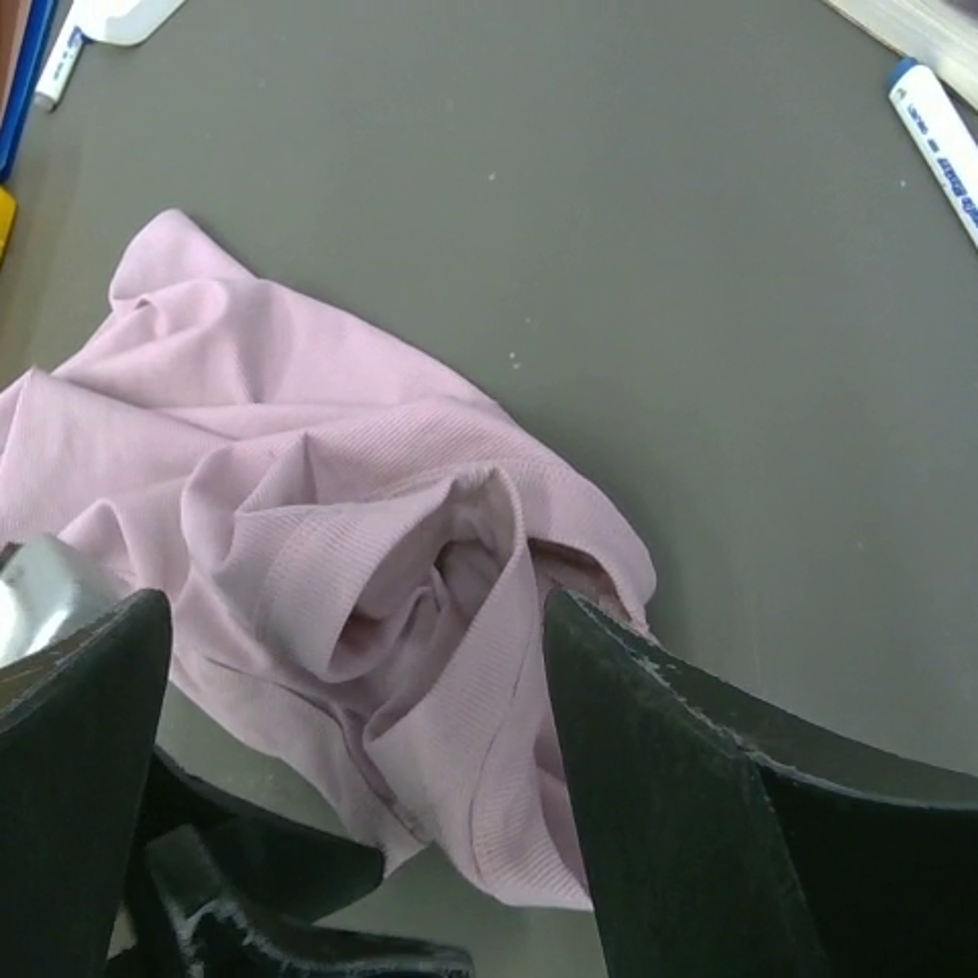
Where in the image do you see a marker, and how far from the camera (in metres)? Don't guess: give 'can't see it' if it isn't shown. -> column 956, row 164, 0.253 meters
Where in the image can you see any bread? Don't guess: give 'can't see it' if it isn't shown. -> can't see it
